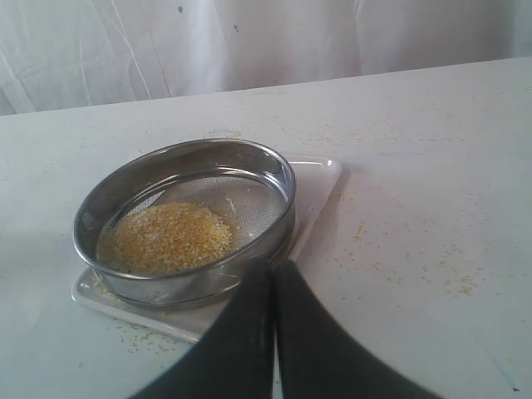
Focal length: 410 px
Along the tool's pointing axis, how far past the tip is the sieve at column 241, row 179?
Close to 0.341 m.
Is the white tray at column 317, row 172 beyond where the jaws end up after a 0.7 m advance along their pointing direction? Reply YES or NO.
NO
Tell me the sideways offset of the sieve at column 241, row 179 relative to the end effector.
0.025 m to the left to line up with the sieve at column 241, row 179.
Which way should I jog the tool to line it up with the white tray at column 317, row 172, left or right?
Right, as far as I can tell.
